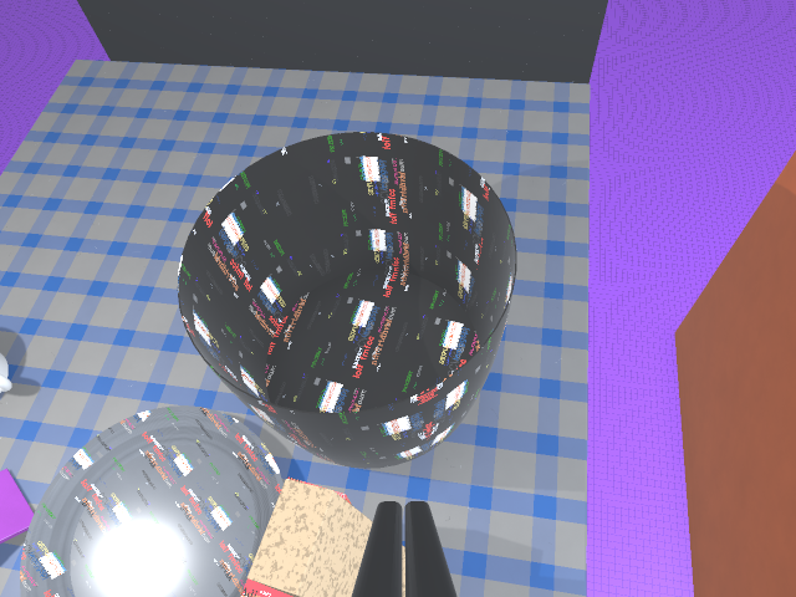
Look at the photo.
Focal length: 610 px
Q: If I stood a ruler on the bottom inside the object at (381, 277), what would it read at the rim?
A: Around 18.4 cm.
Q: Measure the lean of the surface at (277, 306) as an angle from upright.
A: Around 10°.
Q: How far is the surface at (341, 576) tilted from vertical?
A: Around 15°.
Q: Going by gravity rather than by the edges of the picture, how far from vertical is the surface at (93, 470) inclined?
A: Around 58°.
